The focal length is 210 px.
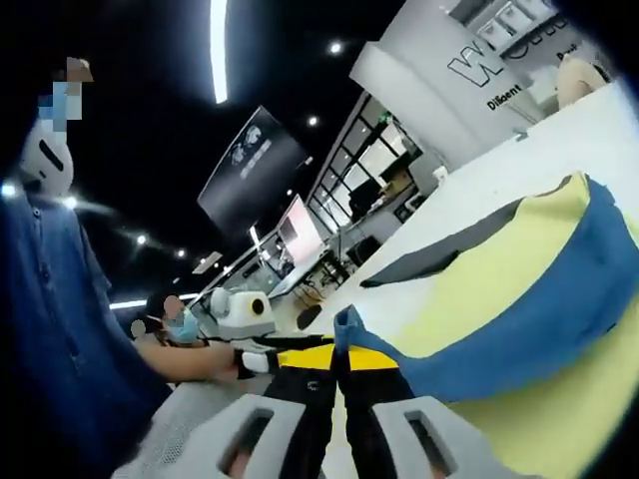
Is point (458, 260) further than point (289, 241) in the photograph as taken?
No

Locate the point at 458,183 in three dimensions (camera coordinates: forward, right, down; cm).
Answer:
(72.7, 52.3, -27.7)

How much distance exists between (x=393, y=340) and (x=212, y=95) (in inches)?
104.62

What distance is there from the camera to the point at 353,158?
14.718ft

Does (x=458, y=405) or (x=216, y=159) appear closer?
(x=458, y=405)

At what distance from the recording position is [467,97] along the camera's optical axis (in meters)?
1.59

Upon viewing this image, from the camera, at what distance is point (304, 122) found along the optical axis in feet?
10.55

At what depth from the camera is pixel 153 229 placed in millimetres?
2740

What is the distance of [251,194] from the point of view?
0.87 m

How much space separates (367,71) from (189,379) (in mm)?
3300

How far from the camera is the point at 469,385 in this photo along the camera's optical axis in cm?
12.1

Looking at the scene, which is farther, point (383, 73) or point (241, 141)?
point (383, 73)

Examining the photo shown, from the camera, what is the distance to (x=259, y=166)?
0.80 metres

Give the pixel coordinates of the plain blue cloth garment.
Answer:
[543,310]

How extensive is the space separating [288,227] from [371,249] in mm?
1975

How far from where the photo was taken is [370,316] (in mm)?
388

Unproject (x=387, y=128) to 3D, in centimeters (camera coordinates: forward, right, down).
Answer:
(332.3, 102.7, -224.5)

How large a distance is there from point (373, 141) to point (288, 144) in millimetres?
3648
